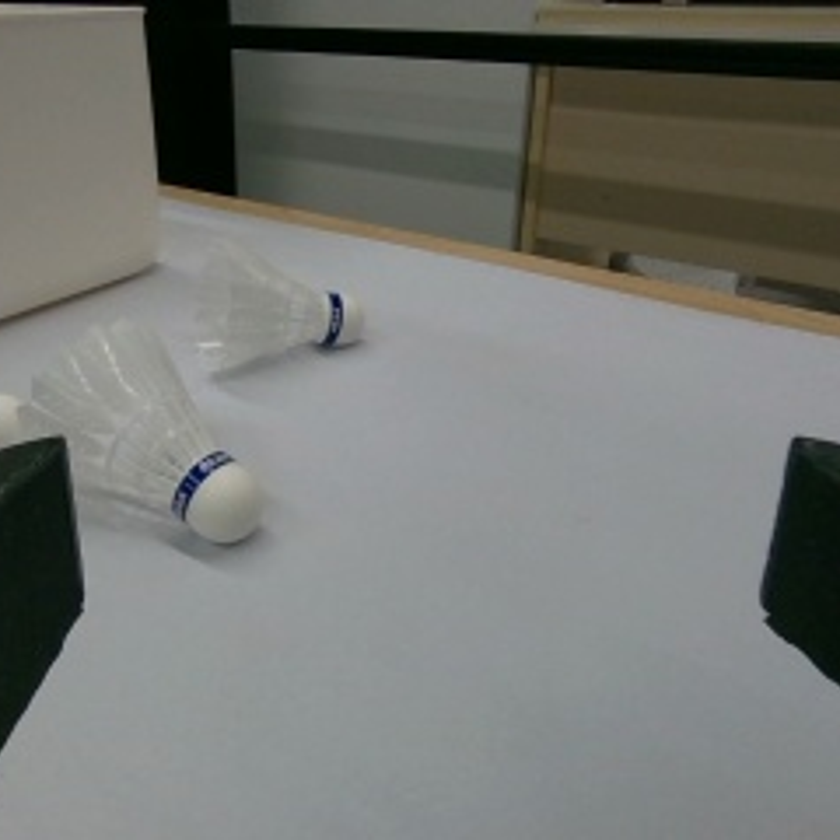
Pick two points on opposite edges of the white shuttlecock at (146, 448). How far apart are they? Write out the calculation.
True size ≈ 4.2 cm
Opposite edges: (92, 485), (196, 415)
Size in the image = √((196 − 92)² + (485 − 415)²) = 125 px
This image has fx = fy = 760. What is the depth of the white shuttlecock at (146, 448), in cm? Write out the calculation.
Depth = focal length × true size / size in the image = 760 × 4.2 / 125 = 25.5 cm
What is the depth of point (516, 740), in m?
0.182
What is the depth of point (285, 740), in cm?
18.3
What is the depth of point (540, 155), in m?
1.493
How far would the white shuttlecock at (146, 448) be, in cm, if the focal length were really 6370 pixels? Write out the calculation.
Depth = focal length × true size / size in the image = 6370 × 4.2 / 125 = 214.0 cm
